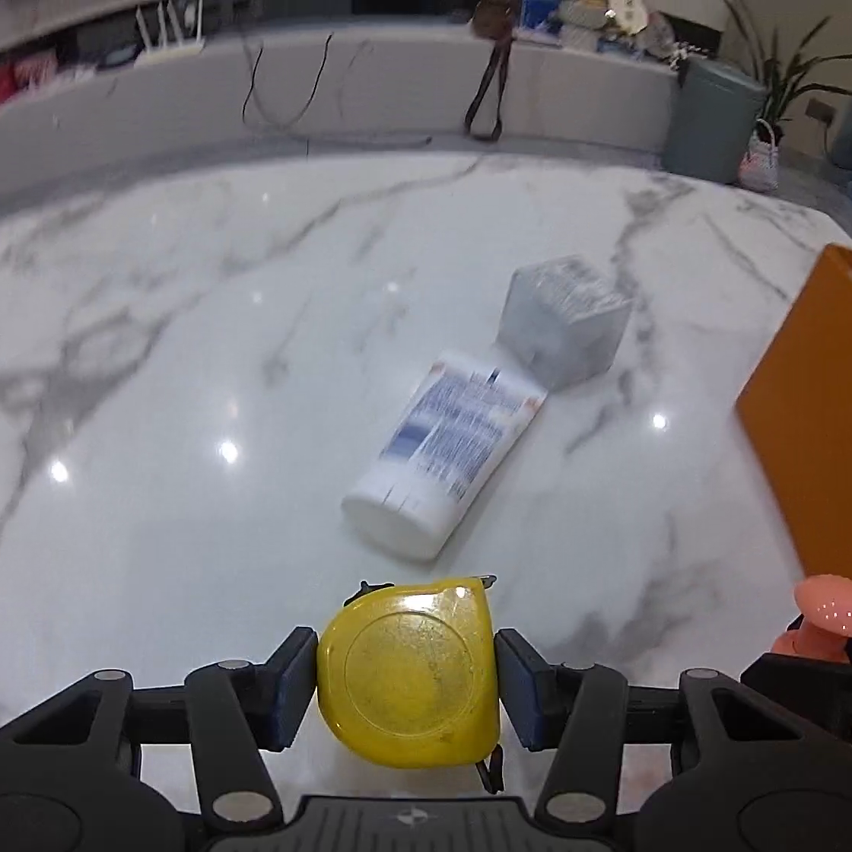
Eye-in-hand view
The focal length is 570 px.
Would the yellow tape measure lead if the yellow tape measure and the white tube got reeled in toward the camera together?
yes
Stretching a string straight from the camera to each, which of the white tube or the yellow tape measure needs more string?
the white tube
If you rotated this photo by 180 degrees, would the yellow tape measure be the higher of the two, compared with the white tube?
yes
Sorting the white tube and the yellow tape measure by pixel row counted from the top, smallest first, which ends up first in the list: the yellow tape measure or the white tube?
the white tube
